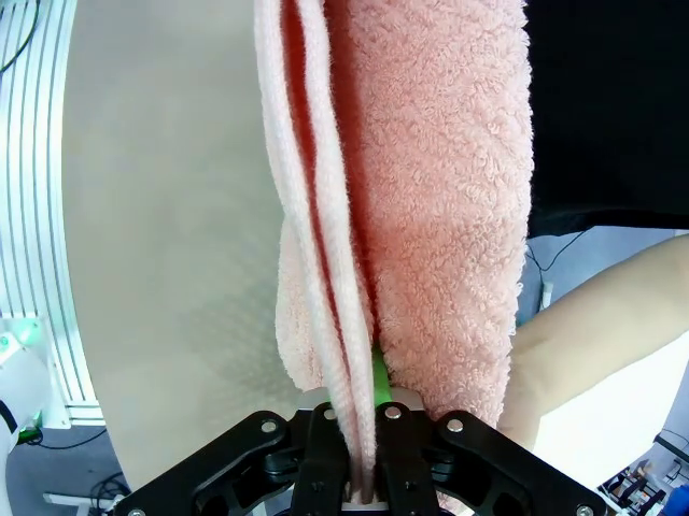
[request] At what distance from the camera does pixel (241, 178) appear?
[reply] 485mm
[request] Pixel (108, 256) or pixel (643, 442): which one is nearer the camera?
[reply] Pixel (108, 256)
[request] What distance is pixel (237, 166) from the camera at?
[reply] 479mm
